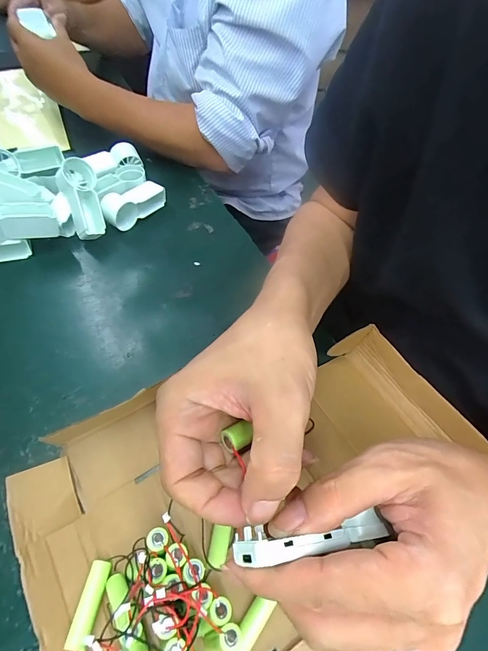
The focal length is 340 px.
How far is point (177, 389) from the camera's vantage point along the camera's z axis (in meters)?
0.177

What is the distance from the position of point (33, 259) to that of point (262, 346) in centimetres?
38.1

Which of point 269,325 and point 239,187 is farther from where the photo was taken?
point 239,187

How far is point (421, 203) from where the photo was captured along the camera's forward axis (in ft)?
0.795

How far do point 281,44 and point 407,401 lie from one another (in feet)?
1.463

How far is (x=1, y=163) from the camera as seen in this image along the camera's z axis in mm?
458

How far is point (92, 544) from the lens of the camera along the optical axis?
0.874ft

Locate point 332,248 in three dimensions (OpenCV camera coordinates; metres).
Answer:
(0.085, -0.073, 0.325)

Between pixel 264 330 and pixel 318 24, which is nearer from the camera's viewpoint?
pixel 264 330

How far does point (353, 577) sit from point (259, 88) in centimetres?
52.2

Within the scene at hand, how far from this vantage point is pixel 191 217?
0.486 m

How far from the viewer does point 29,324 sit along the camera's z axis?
0.372 metres

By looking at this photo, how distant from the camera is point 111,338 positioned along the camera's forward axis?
37.2 centimetres

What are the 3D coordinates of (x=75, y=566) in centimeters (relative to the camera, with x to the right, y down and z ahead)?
(-12.7, 18.2, 25.5)

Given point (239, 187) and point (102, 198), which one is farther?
point (239, 187)

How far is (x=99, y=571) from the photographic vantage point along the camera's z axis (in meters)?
0.249

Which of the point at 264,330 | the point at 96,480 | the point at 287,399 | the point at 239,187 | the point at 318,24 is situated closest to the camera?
the point at 287,399

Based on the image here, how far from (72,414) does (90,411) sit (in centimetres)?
1.5

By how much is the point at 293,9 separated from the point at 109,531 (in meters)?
0.573

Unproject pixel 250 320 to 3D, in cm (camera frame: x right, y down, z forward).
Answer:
(0.4, -0.3, 19.6)

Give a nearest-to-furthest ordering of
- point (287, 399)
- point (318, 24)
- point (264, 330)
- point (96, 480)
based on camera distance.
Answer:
point (287, 399) → point (264, 330) → point (96, 480) → point (318, 24)

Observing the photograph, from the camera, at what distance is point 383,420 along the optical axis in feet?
1.139

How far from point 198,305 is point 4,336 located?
0.207m
